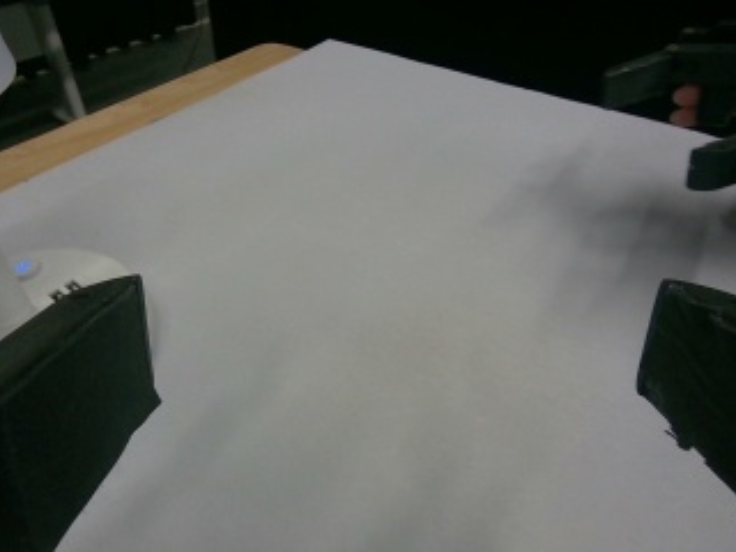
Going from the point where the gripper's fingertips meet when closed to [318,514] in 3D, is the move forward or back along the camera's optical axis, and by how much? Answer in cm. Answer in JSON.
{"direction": "forward", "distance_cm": 8.9}

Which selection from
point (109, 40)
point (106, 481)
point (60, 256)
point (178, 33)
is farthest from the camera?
point (178, 33)

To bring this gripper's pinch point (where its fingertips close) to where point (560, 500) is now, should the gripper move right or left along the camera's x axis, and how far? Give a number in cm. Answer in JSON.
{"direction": "right", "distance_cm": 7.7}

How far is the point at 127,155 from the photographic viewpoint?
0.396 m

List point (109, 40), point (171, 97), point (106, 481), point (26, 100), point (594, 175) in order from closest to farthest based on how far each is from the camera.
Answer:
1. point (106, 481)
2. point (594, 175)
3. point (171, 97)
4. point (26, 100)
5. point (109, 40)

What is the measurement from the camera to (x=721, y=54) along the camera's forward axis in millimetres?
295

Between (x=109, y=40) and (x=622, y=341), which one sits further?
(x=109, y=40)

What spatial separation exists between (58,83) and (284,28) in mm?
863

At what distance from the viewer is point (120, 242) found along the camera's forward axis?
31.8 centimetres

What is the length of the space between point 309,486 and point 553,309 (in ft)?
0.570

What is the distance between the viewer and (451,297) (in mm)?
299

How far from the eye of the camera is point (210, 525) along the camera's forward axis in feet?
0.645

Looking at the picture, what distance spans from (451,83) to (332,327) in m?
0.360

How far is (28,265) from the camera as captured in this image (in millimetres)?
253

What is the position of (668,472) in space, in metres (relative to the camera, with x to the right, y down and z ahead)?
(0.133, 0.088, 0.226)

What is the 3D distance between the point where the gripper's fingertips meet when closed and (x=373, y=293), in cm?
18.5

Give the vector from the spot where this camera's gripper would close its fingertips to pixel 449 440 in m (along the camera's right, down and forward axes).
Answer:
(0.033, 0.068, 0.118)

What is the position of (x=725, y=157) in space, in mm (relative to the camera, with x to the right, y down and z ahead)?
(167, -56, 239)

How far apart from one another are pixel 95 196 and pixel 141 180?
35 mm

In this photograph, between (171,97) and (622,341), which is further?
(171,97)

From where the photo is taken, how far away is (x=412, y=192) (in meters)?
0.380

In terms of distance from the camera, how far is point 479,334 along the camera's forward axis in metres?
0.280

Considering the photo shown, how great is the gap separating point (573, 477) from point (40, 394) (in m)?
0.220

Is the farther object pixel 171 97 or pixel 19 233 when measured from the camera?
pixel 171 97

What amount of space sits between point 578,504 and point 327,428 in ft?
0.368

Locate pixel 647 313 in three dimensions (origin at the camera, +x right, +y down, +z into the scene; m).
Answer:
(0.164, 0.022, 0.299)

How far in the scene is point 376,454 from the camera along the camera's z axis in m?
0.224
